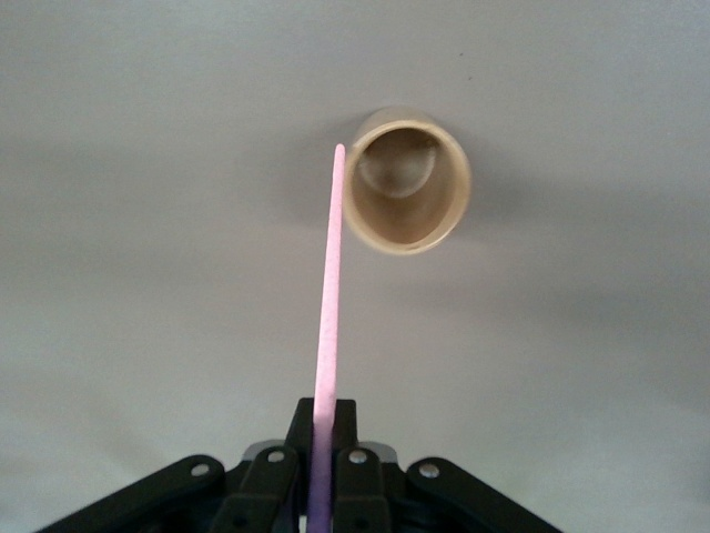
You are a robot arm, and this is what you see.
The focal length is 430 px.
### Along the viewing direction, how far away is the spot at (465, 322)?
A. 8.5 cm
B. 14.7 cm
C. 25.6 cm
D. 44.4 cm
D. 44.4 cm

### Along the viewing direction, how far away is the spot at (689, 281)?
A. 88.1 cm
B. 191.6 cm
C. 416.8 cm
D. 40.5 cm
D. 40.5 cm

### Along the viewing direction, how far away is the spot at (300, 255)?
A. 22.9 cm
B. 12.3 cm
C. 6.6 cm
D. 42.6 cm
D. 42.6 cm

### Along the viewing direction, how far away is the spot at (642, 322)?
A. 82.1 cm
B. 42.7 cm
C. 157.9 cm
B. 42.7 cm

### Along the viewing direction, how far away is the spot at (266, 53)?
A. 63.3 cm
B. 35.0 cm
B. 35.0 cm

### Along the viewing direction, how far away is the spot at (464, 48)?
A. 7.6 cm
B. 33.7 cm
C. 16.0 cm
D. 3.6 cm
B. 33.7 cm

